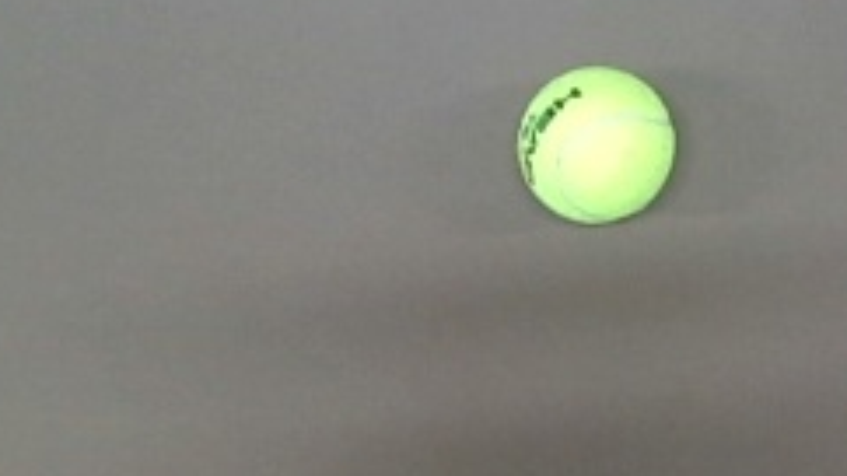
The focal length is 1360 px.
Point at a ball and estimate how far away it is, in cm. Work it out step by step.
Position in the image: (600, 127)
Edges: (519, 145), (673, 145)
Span in the image = 673 - 519 = 154 px
Real span ≈ 6.3 cm
Distance from the camera = focal length · real span / span in the image = 1360 · 6.3 / 154 = 55.6 cm
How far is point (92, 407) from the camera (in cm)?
62.2
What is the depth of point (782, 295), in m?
0.613
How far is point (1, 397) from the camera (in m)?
0.621
